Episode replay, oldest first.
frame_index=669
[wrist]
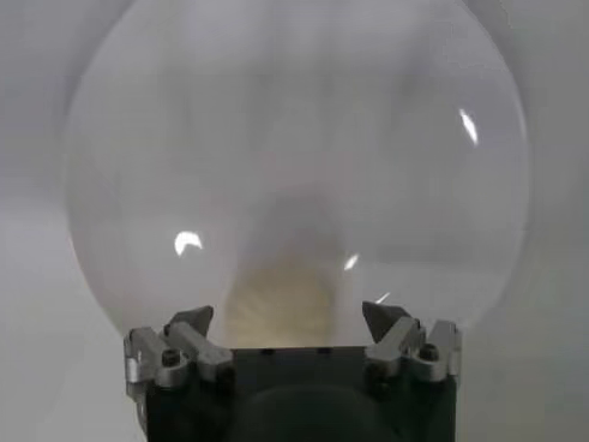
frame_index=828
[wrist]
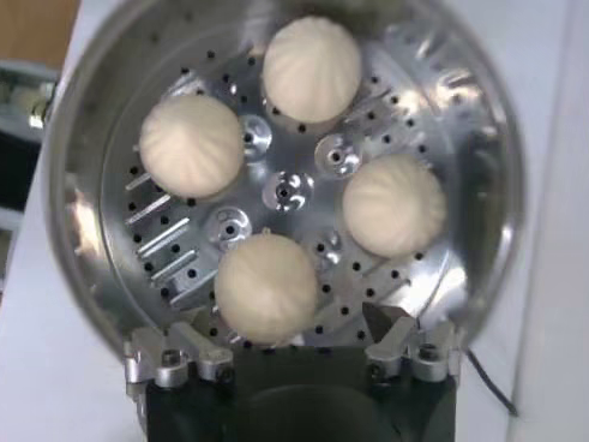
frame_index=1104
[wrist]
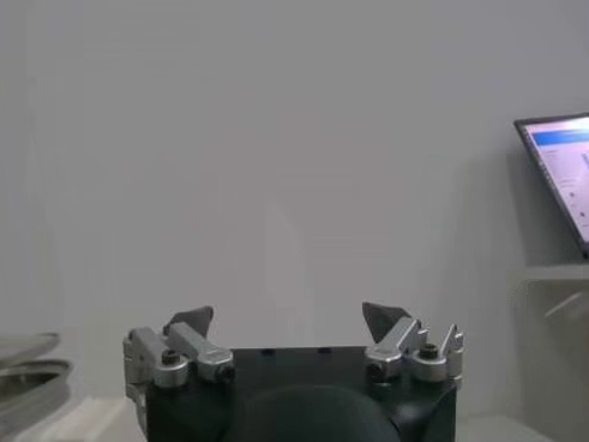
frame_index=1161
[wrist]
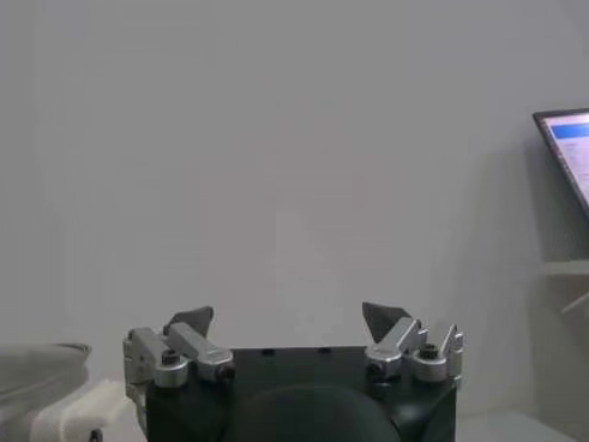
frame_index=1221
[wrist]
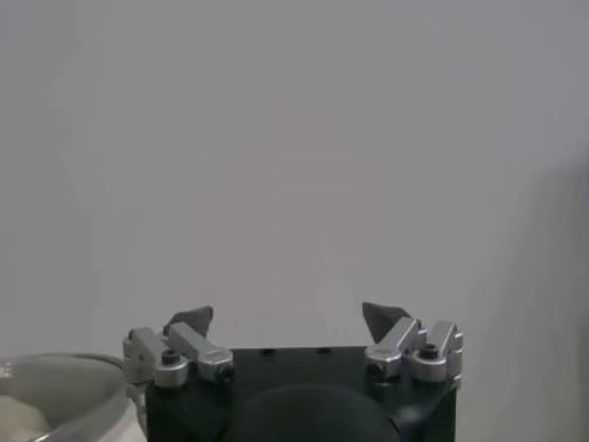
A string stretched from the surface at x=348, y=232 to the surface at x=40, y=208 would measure 49.5 centimeters.
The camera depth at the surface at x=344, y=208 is 63.0 centimeters.
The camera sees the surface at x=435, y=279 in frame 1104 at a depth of 65.7 centimeters.
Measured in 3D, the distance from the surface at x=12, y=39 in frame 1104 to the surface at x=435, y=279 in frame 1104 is 78.4 centimeters.
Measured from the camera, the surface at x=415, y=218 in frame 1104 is 66.8 centimeters away.
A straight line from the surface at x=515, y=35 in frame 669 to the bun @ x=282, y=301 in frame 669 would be 25.4 centimeters long.
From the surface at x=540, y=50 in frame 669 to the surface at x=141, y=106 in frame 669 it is 28.5 centimeters.
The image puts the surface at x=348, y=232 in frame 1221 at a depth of 62.7 centimeters.
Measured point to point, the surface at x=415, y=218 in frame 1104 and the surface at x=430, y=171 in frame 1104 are 8.6 centimeters apart.
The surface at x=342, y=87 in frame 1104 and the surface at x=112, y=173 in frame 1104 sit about 40.5 centimeters from each other.
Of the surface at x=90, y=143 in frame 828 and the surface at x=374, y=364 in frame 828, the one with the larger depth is the surface at x=90, y=143 in frame 828.
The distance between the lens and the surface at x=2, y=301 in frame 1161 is 57.5 centimeters.
